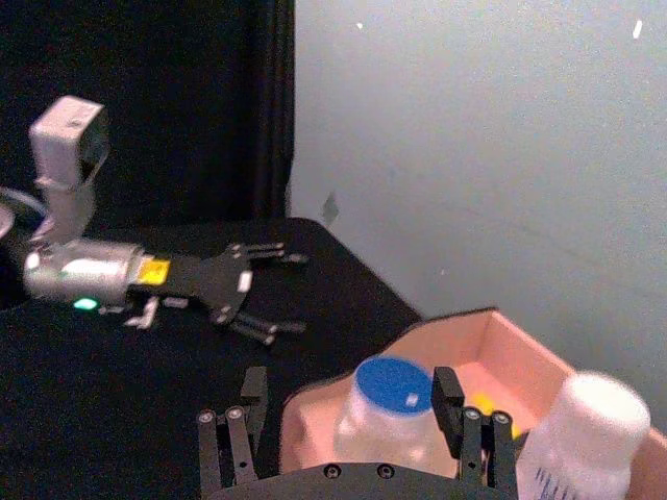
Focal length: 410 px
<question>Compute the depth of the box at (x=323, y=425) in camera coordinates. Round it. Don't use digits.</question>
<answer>Twenty-nine centimetres</answer>
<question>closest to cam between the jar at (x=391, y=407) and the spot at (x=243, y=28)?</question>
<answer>The jar at (x=391, y=407)</answer>
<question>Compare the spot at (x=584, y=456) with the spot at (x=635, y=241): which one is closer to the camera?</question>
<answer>The spot at (x=584, y=456)</answer>
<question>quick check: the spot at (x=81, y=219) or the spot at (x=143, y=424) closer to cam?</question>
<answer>The spot at (x=81, y=219)</answer>
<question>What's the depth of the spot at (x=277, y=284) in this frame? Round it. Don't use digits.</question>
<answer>Sixty-three centimetres</answer>
